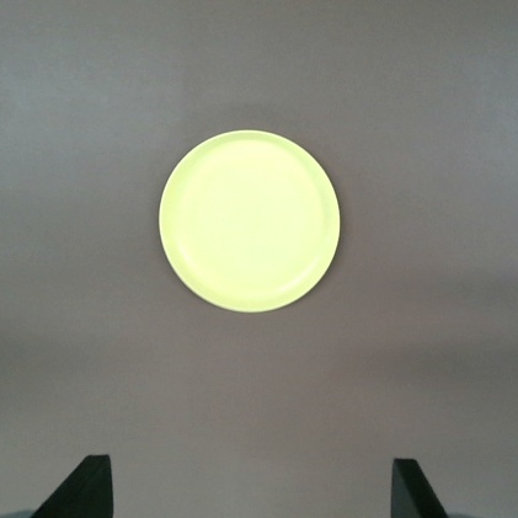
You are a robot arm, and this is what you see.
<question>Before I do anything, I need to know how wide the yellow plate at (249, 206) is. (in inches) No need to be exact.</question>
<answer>7 inches</answer>
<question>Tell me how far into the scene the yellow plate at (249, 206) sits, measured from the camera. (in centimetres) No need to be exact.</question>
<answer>49 centimetres</answer>
